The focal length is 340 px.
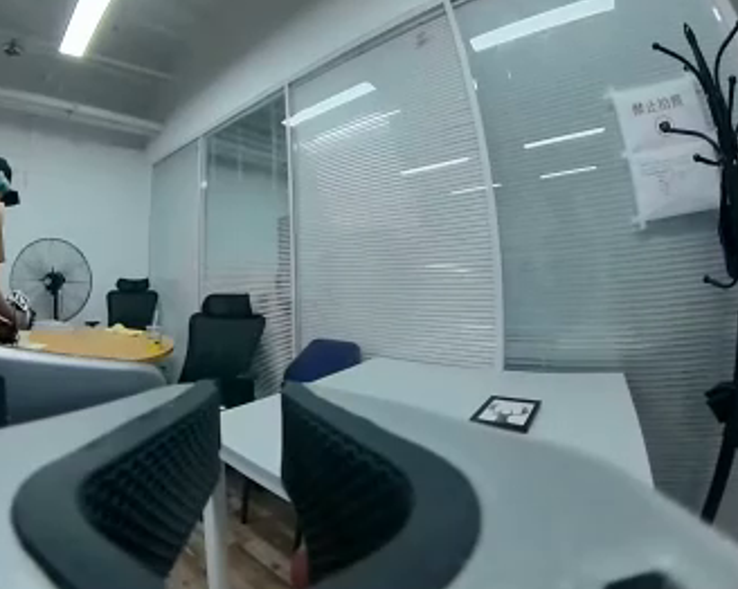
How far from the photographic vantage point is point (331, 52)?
1662 mm

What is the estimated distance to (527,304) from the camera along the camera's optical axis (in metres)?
1.35

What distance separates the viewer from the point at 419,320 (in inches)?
62.54

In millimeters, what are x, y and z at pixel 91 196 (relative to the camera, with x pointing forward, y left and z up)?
(2621, 2877, 935)

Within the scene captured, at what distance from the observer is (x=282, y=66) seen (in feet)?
6.19

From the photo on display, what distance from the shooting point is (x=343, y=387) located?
47.89 inches

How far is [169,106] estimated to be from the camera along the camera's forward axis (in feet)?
9.15

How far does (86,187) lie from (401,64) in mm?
3335

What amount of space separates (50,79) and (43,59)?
273mm

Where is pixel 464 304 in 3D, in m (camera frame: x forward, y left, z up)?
(1.476, -0.393, -0.047)

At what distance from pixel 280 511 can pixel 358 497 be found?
1.82 meters

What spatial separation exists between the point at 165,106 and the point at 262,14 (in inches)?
69.57

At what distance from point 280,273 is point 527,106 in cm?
155.1

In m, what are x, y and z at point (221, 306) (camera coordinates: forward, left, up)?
(2.066, 0.934, -0.109)

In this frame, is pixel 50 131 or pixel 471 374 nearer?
pixel 471 374

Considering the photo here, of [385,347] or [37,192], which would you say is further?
[37,192]

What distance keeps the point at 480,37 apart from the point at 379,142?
2.243 ft

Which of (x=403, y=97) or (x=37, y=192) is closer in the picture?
(x=403, y=97)

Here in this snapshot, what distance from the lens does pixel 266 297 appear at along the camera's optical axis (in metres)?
2.11

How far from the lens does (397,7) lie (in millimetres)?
1423

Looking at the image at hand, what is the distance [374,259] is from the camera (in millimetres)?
1684
